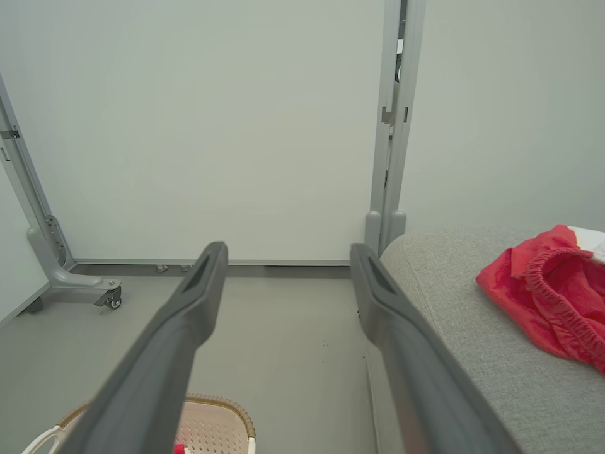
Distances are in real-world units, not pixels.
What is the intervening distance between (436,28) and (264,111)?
408 mm

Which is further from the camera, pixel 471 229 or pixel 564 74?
pixel 564 74

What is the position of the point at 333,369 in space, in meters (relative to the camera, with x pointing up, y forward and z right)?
(-0.310, 0.675, 0.065)

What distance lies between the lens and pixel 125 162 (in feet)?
2.631

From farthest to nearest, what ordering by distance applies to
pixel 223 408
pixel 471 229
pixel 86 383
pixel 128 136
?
pixel 128 136 → pixel 86 383 → pixel 471 229 → pixel 223 408

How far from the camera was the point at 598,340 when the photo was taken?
9.70 inches

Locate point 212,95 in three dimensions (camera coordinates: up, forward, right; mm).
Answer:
(318, 728, -219)

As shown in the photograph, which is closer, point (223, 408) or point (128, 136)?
point (223, 408)

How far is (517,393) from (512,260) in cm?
12.8

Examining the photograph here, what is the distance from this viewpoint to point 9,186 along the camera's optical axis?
698mm

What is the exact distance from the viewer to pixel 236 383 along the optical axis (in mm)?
646

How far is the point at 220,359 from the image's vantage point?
69.9 centimetres

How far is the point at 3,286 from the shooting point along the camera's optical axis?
68.5 centimetres

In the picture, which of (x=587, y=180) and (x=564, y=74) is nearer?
(x=564, y=74)

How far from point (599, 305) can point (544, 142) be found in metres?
0.638

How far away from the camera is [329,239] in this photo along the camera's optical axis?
0.893 meters

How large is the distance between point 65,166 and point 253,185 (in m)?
0.539

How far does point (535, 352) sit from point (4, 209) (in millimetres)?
1037

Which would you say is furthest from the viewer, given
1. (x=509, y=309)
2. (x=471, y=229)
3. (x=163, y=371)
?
(x=471, y=229)

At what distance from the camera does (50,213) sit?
866 millimetres

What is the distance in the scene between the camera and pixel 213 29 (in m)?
0.667

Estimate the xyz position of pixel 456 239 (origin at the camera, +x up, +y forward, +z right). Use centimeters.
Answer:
(-1.8, 47.4, 22.6)

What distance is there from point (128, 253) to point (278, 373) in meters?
0.609
